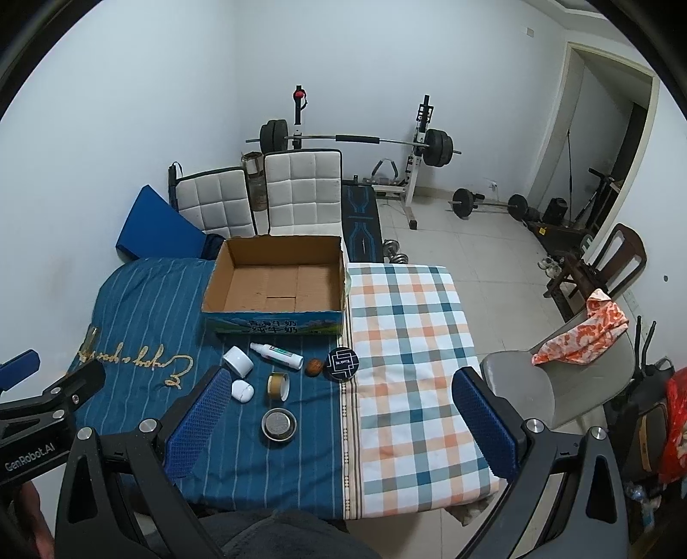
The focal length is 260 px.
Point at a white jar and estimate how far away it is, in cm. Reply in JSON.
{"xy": [237, 359], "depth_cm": 51.4}
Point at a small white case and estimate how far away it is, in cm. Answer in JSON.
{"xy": [243, 390], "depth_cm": 50.3}
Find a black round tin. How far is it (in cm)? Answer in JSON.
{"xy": [342, 364], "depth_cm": 54.9}
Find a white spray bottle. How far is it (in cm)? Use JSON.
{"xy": [277, 355], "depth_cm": 55.8}
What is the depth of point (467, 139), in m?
1.88
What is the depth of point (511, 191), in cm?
229.4
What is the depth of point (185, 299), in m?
0.65
